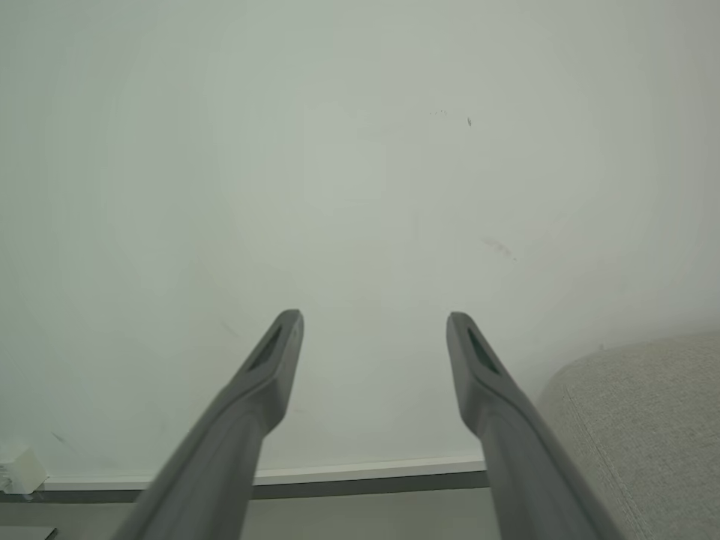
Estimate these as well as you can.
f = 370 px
Question: Depth to the spot at pixel x=12, y=403, please. (in cm)
Answer: 73.3 cm

Question: Looking at this photo, what's the depth of the spot at pixel x=561, y=39, in cm?
Answer: 40.5 cm

Question: What is the distance between the camera and the wall @ x=382, y=151, in cm?
Answer: 47.3 cm

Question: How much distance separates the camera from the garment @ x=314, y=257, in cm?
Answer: I don't see any garment in this image.

